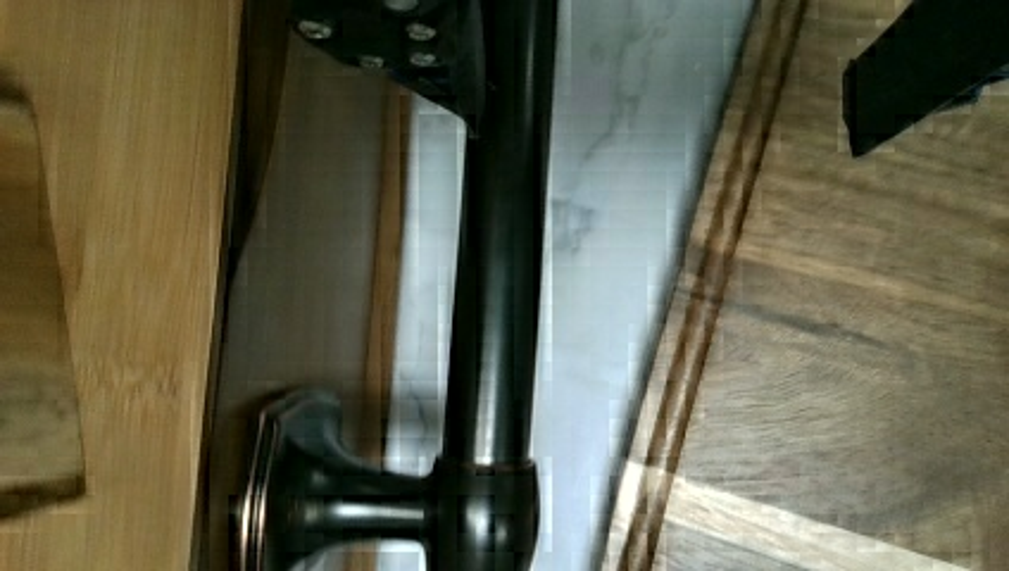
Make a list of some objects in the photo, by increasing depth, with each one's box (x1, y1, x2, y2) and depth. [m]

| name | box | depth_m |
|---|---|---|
| wooden cutting board | [0, 79, 83, 516] | 0.126 |
| light bamboo board | [0, 0, 240, 571] | 0.141 |
| dark bronze metal faucet | [236, 0, 557, 571] | 0.178 |
| wooden cutting board | [604, 0, 1009, 571] | 0.229 |

